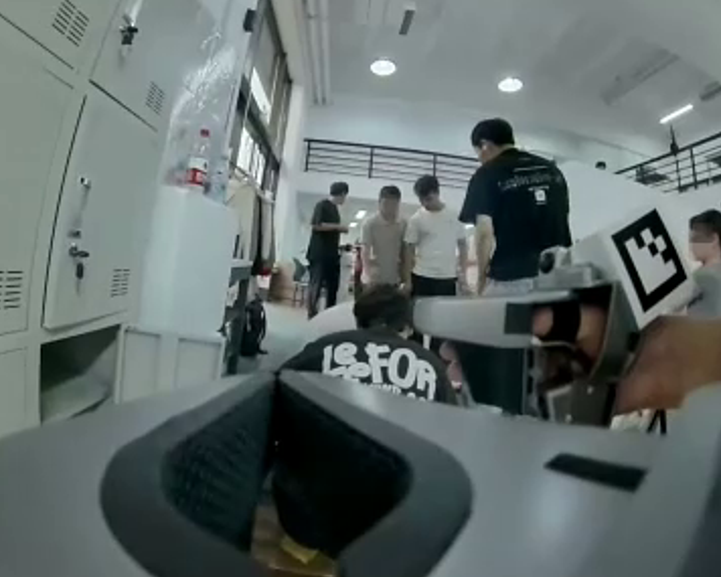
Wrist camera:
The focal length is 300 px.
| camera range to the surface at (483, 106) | 562cm |
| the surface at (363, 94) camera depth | 531cm |
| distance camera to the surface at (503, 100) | 544cm |
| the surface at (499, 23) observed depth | 362cm |
